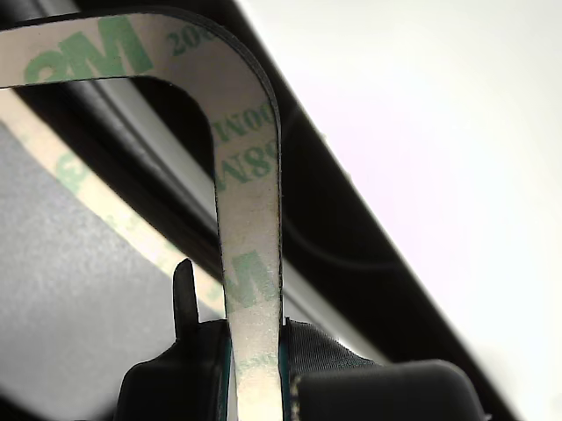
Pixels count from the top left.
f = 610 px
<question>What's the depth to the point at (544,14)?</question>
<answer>21.2 cm.</answer>
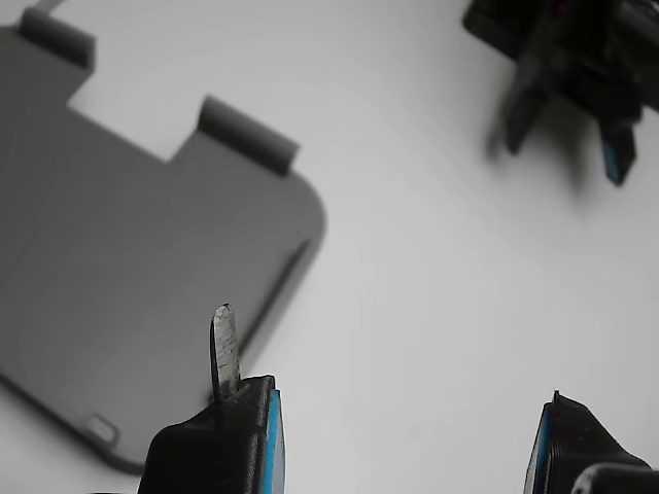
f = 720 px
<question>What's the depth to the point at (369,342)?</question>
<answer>39.3 cm.</answer>
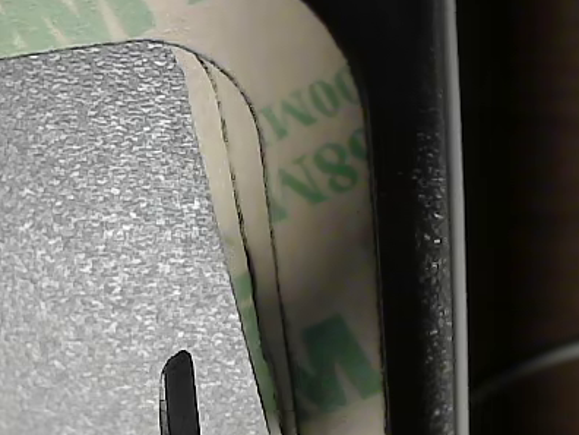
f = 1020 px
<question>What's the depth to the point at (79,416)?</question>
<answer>16.3 cm.</answer>
